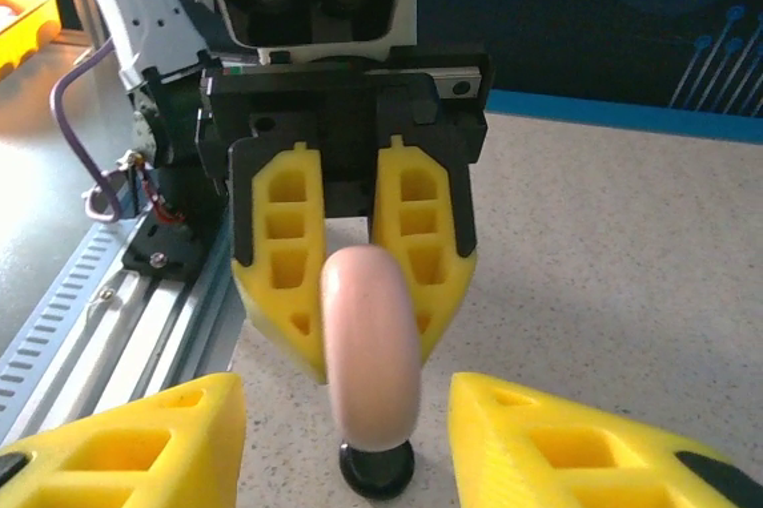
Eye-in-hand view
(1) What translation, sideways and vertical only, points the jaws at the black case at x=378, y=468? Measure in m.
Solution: 0.023 to the right / 0.221 down
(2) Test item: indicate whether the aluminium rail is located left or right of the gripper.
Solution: left
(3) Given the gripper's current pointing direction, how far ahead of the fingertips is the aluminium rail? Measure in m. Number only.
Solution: 0.263
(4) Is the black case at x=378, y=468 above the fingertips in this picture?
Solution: no
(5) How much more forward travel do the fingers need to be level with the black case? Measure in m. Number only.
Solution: 0.152
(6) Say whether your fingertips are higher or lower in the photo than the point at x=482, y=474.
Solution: higher
